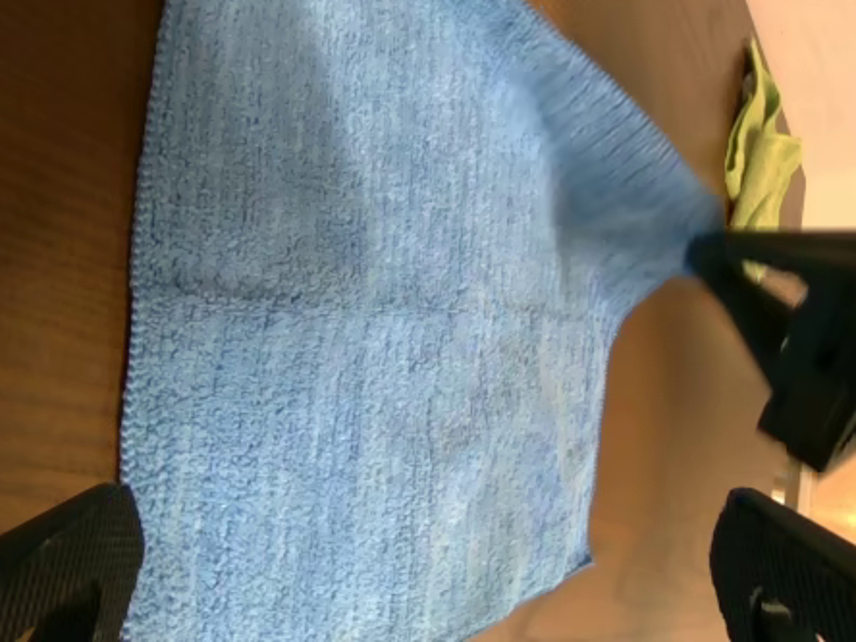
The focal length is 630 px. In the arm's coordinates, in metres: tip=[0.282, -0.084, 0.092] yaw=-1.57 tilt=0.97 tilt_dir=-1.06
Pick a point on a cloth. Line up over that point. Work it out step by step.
Cloth: at (423, 205)
Where the gripper would land: (94, 413)
Error right in the image ≈ 0.125 m
Error up in the image ≈ 0.064 m
Image right, in the arm's axes = (cos(yaw), sin(yaw)) = (cos(-1.57), sin(-1.57)) = (0.001, -1.000)
Image up, in the arm's axes = (-sin(yaw), cos(yaw)) = (1.000, 0.001)
Move = error right · image right + error up · image up = 0.125 · (0.001, -1.000) + 0.064 · (1.000, 0.001) = (0.064, -0.125) m
Target = tip + move = (0.282, -0.084) + (0.064, -0.125) = (0.346, -0.209) m
Length of the move = √(0.064² + (-0.125)²) = 0.140 m
Lined up already (within 0.02 m)? 0.140 ≥ 0.02, so no
